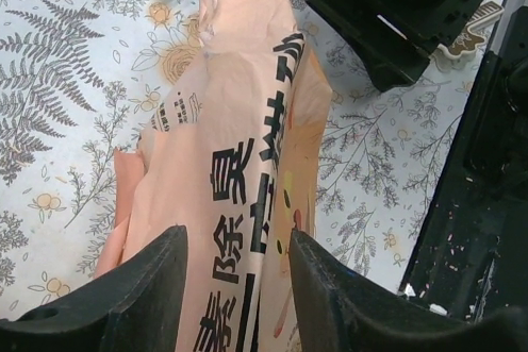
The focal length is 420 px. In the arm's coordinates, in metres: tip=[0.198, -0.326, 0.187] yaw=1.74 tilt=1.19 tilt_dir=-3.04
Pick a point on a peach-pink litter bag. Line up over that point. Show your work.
Peach-pink litter bag: pixel (223, 166)
Spot straight below the gripper: (237, 239)
Error right in the image ≈ -0.007 m
Error up in the image ≈ 0.025 m
Image right, in the arm's axes = (cos(yaw), sin(yaw)) = (cos(1.74), sin(1.74)) = (-0.168, 0.986)
Image up, in the arm's axes = (-sin(yaw), cos(yaw)) = (-0.986, -0.168)
Move = error right × image right + error up × image up = -0.007 × (-0.168, 0.986) + 0.025 × (-0.986, -0.168) = (-0.023, -0.011) m
New position = tip + move = (0.198, -0.326) + (-0.023, -0.011) = (0.175, -0.337) m
Distance to move = √((-0.023)² + (-0.011)²) = 0.025 m
Already lined up (within 0.02 m)? 0.025 ≥ 0.02, so no
